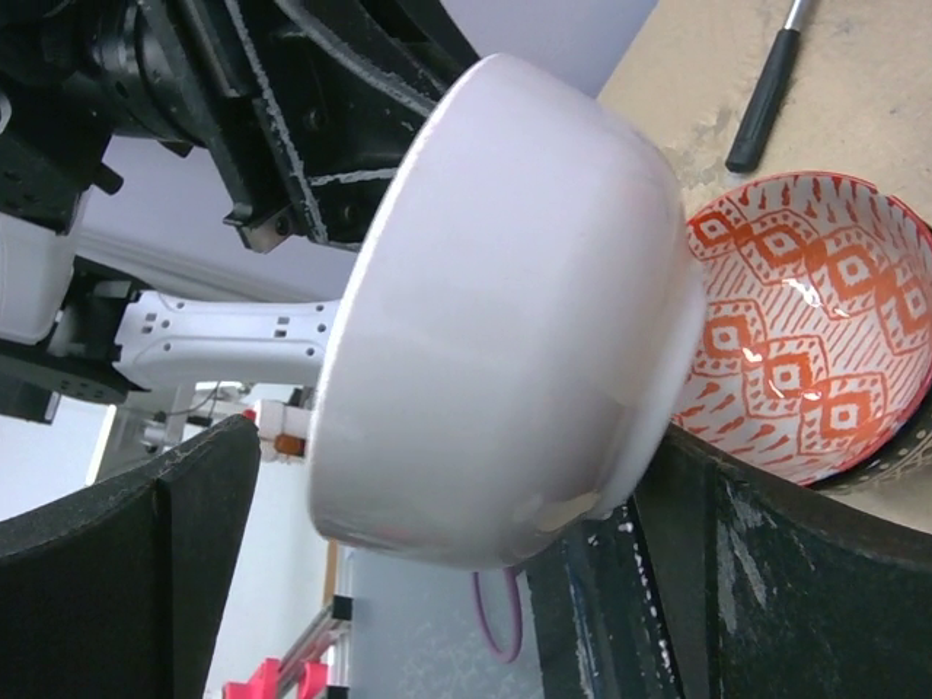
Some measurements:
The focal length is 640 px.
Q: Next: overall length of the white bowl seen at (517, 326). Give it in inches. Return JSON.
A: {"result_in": 3.3}
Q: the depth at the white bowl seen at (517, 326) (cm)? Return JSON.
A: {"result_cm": 9.3}
